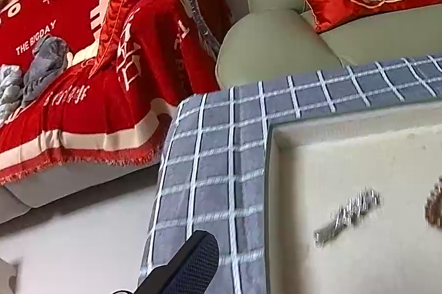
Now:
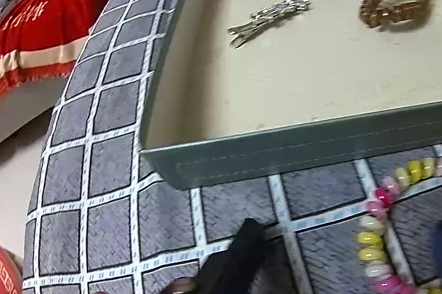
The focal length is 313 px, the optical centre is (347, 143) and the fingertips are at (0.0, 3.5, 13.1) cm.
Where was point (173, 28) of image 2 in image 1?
[267, 234]
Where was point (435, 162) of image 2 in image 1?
out of view
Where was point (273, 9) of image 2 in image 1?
[350, 209]
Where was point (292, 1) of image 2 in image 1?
[365, 198]
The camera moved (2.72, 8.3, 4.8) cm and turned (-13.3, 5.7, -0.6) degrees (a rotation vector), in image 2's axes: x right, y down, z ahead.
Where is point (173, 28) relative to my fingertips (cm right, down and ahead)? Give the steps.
In image 1: (267, 234)
Lens distortion: too large to triangulate
Estimated depth ≈ 15.3 cm
Right of the camera ≈ -10.1 cm
Down from the camera ≈ -6.7 cm
From the fingertips = (right, down, depth) - fingertips = (-10.1, -6.7, 15.3) - (0.0, 3.5, 13.1) = (-10.1, -10.2, 2.2) cm
Would the fingertips close on that exact spot? no
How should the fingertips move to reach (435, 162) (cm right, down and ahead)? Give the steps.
In image 1: out of view, so can't triangulate
Estimated depth ≈ 14.0 cm
Right of the camera = (x - centre x) * depth / focal length = (435 - 347) * 14.0 / 313 = 3.9 cm
Down from the camera = (y - centre y) * depth / focal length = (162 - 143) * 14.0 / 313 = 0.8 cm
From the fingertips = (right, down, depth) - fingertips = (3.9, 0.8, 14.0) - (0.0, 3.5, 13.1) = (3.9, -2.7, 0.9) cm
Would the fingertips close on that exact spot? no
